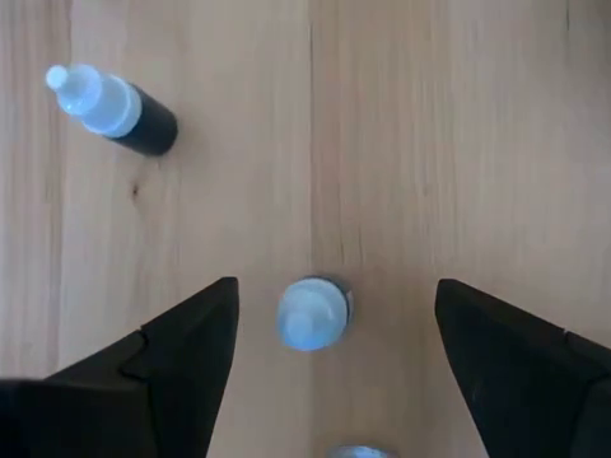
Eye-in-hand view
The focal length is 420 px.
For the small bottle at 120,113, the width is 17 mm.
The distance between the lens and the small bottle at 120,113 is 119 mm.
